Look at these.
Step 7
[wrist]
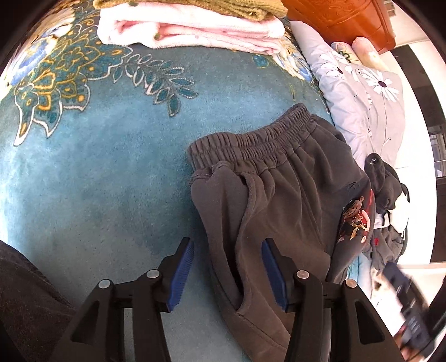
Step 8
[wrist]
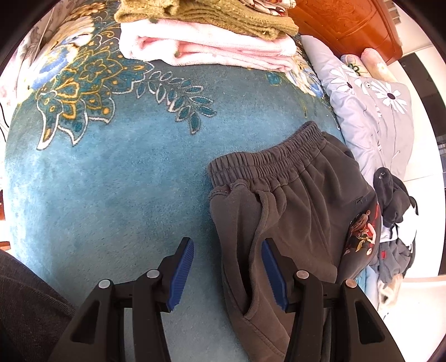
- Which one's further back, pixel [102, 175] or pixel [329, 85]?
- Of pixel [102, 175] and pixel [329, 85], the more remote from the camera is pixel [329, 85].
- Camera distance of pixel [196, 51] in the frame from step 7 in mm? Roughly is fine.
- The distance from the camera to pixel [196, 51] in the frame from step 7 is 167 millimetres.
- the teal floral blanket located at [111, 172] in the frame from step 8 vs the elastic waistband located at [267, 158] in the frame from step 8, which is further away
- Measured from the camera, the farther of the teal floral blanket located at [111, 172] in the frame from step 8 and the elastic waistband located at [267, 158] in the frame from step 8 is the elastic waistband.
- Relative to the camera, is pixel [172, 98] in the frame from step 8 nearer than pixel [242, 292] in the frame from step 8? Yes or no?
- no
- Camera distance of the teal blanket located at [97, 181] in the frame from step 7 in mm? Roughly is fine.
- The teal blanket located at [97, 181] in the frame from step 7 has a depth from the camera of 108 millimetres.
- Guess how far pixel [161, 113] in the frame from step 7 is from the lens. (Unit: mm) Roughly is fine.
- The camera sees pixel [161, 113] in the frame from step 7 at a depth of 140 millimetres.
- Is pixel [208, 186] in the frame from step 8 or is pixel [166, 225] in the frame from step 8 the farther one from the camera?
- Ranking pixel [208, 186] in the frame from step 8 and pixel [166, 225] in the frame from step 8 by depth, the farther comes out as pixel [208, 186] in the frame from step 8.
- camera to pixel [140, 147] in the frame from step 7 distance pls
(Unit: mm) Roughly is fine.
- The image puts pixel [140, 147] in the frame from step 7 at a depth of 128 millimetres.
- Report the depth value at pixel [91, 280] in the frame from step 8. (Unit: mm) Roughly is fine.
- In camera coordinates, pixel [91, 280] in the frame from step 8 has a depth of 102 millimetres.
